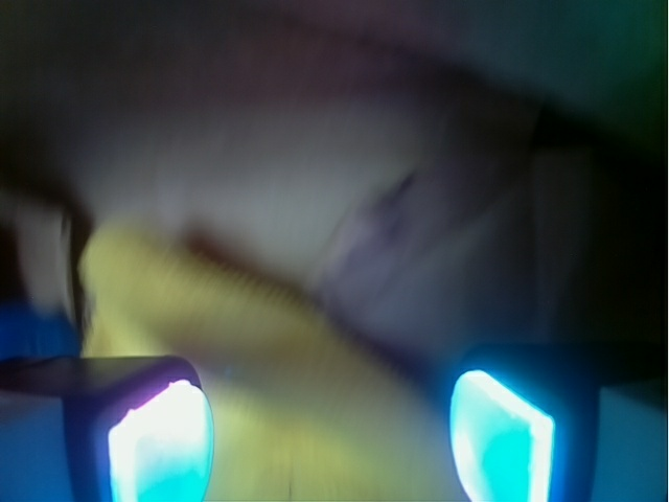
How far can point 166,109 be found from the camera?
10.0cm

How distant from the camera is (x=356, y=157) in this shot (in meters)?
0.096

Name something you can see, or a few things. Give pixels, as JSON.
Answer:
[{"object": "yellow cloth", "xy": [261, 345]}]

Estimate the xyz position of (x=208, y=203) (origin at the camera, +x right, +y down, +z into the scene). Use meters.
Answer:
(-0.032, -0.015, 0.101)

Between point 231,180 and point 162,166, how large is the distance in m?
0.022

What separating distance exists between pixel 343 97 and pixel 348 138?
0.039ft

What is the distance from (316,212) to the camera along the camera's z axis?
9.9cm

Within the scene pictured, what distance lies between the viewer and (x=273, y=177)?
0.099 m

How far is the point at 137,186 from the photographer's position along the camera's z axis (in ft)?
0.337

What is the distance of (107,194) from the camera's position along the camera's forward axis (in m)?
0.104

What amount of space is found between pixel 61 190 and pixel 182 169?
4.2 centimetres

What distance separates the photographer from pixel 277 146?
9.8 cm

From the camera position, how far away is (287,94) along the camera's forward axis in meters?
0.097

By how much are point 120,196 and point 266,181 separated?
4.6 centimetres

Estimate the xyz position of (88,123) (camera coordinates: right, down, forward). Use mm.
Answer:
(-71, -41, 102)
